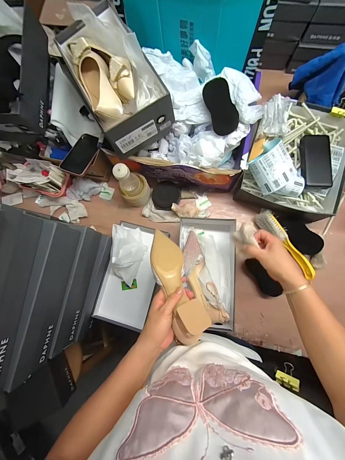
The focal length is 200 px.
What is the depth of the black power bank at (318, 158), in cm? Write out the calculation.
Edge pixels: (314, 135), (317, 189)
Actual size across the line of sight ≈ 15.5 cm
Size in pixels = √((317 − 314)² + (189 − 135)²) = 54 px
Distance from the camera = focal length × actual size ÷ size in pixels = 200 × 15.5 ÷ 54 = 57.4 cm
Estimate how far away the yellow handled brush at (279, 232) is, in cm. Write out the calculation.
Edge pixels: (259, 213), (313, 278)
Actual size across the line of sight ≈ 24.6 cm
Size in pixels = √((313 − 259)² + (278 − 213)²) = 85 px
Distance from the camera = focal length × actual size ÷ size in pixels = 200 × 24.6 ÷ 85 = 57.9 cm
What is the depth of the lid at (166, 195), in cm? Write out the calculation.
Edge pixels: (166, 181), (166, 210)
Actual size across the line of sight ≈ 9.5 cm
Size in pixels = 210 − 181 = 29 px
Distance from the camera = focal length × actual size ÷ size in pixels = 200 × 9.5 ÷ 29 = 65.5 cm
